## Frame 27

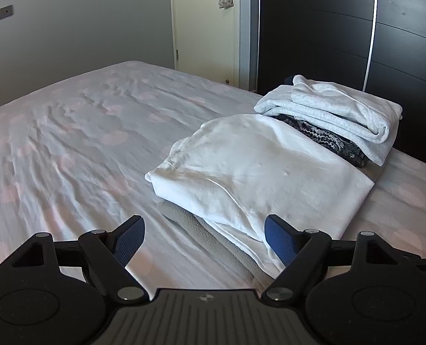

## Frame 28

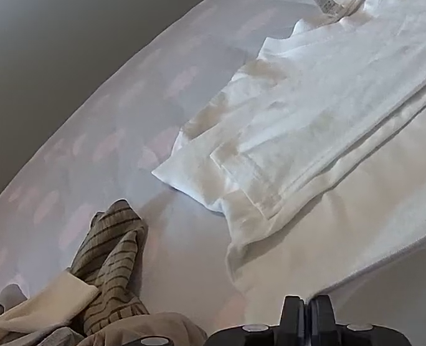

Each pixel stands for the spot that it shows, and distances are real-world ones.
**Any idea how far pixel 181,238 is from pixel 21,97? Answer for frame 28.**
Approximately 53.2 inches.

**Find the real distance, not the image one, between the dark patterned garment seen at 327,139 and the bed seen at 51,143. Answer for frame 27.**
Just about 24.4 inches.

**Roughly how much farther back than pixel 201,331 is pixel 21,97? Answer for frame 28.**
Pixel 21,97 sits 48.6 inches further back.

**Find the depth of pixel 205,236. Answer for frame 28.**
Approximately 14.7 inches.

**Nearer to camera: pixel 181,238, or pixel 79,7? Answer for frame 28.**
Pixel 181,238, by the look of it.

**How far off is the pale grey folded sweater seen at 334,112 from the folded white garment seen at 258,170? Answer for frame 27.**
It comes to 7.3 inches.

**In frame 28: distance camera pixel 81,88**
It's roughly 62.1 inches from the lens.

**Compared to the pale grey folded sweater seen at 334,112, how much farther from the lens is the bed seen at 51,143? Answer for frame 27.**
Close to 5.6 inches.

